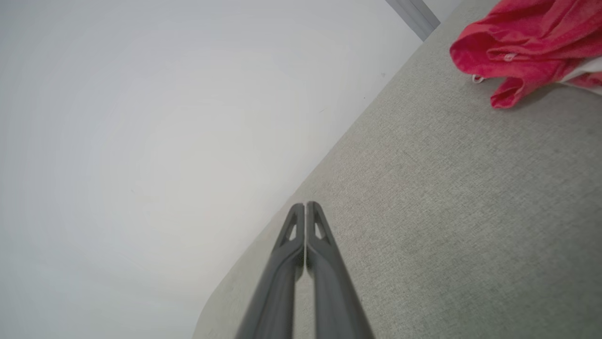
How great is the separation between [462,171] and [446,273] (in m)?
0.08

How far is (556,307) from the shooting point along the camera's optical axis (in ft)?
0.37

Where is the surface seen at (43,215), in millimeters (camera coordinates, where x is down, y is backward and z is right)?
(117, -553, -653)

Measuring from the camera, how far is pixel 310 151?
1.876 ft

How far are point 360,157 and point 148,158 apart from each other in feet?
1.58

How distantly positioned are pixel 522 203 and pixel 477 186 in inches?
1.21

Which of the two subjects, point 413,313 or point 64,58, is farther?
point 64,58

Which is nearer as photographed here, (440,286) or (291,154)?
(440,286)

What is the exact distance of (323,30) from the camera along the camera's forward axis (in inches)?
18.59

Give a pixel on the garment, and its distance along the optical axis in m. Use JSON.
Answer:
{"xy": [526, 42], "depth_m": 0.156}

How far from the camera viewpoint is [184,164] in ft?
1.80

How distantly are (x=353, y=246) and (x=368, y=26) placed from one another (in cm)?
45.8

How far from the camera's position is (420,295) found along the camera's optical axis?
169 millimetres

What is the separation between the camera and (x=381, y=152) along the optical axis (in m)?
0.29

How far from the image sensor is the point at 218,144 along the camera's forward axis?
53.6 cm

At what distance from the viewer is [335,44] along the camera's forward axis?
1.592 ft

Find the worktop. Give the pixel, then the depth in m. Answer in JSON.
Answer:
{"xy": [447, 188], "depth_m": 0.192}

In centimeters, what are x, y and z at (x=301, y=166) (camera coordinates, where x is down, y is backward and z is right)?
(-0.6, -58.5, 0.0)

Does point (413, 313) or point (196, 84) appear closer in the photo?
point (413, 313)
